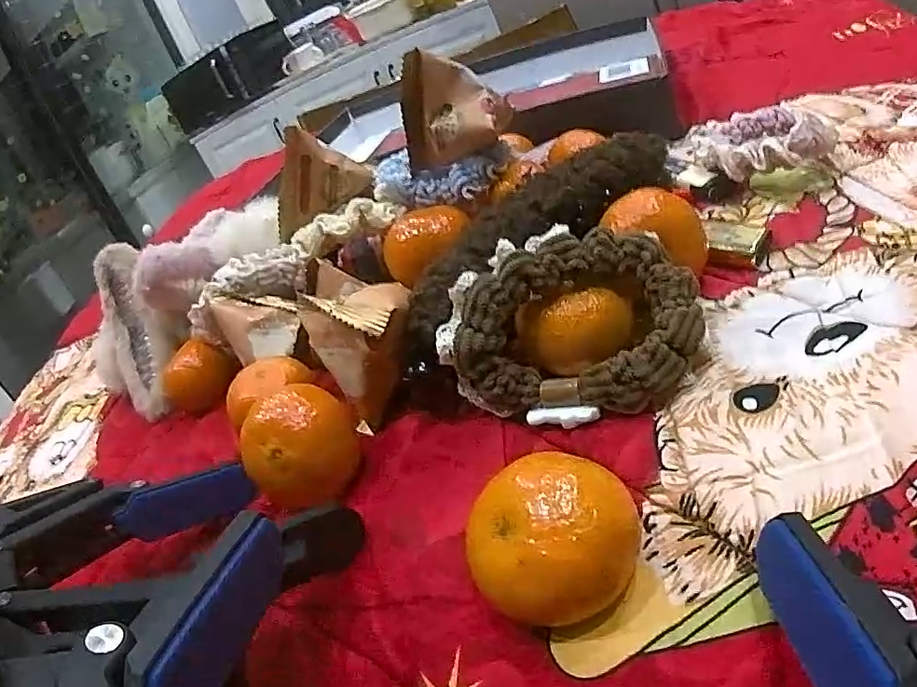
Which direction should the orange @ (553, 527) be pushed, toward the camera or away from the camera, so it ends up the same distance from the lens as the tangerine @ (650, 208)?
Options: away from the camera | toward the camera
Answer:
away from the camera
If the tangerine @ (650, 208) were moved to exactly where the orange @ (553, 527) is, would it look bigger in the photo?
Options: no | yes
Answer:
yes
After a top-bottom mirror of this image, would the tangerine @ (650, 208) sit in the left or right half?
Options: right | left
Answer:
right
